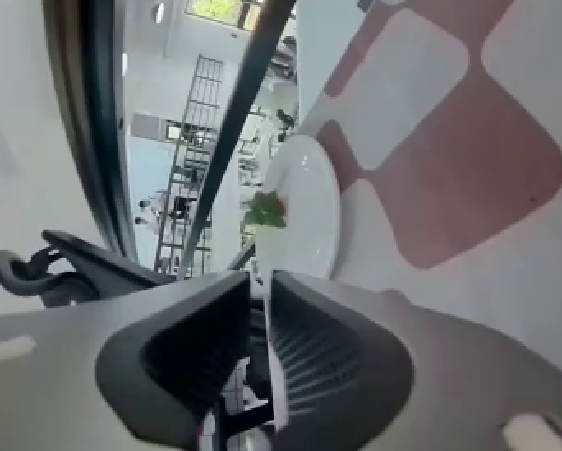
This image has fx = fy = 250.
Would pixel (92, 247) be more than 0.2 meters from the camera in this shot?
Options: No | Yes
Yes
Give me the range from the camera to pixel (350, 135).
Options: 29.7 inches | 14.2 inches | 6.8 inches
6.8 inches
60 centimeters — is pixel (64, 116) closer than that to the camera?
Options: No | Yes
Yes
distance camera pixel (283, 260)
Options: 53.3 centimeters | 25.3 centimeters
25.3 centimeters
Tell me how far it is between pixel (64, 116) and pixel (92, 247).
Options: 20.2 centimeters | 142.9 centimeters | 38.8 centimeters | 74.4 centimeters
20.2 centimeters
